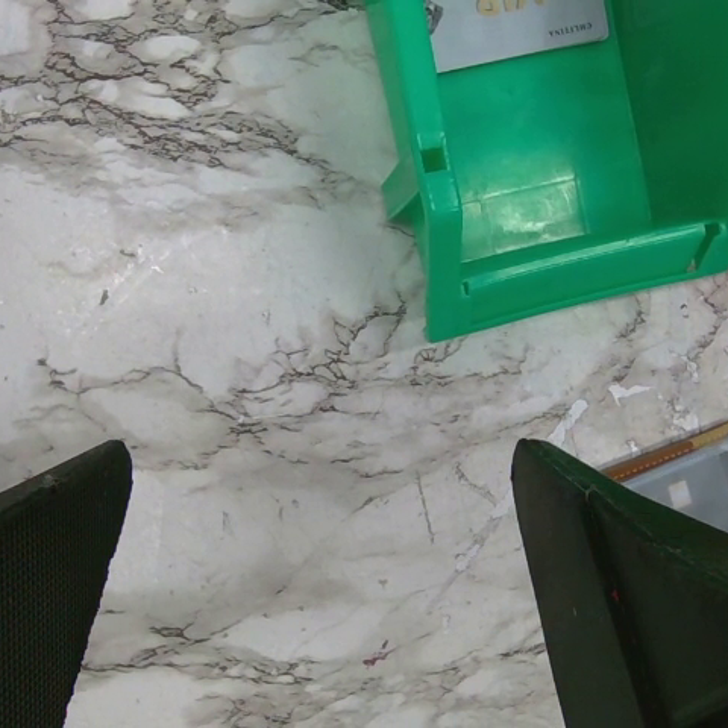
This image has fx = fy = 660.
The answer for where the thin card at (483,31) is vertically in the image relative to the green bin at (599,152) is up.
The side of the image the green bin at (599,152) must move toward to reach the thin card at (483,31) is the left.
